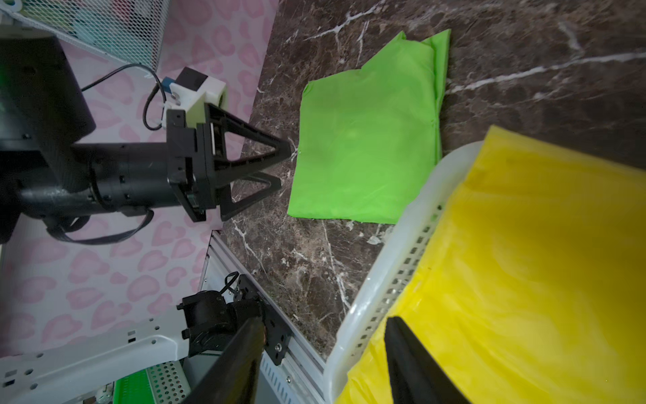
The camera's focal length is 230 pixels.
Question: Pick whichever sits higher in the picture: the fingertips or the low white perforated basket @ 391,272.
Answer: In the picture, the low white perforated basket @ 391,272 appears higher than the fingertips.

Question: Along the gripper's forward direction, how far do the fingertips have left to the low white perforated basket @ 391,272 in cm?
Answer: Estimated 8.7 centimetres.

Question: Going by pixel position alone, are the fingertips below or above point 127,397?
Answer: The fingertips appear above point 127,397 in the picture.

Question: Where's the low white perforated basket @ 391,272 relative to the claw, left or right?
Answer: Confirmed: right.

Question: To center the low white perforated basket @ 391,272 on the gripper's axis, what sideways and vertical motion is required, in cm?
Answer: Shift 6.0 centimetres right and 4.9 centimetres down.

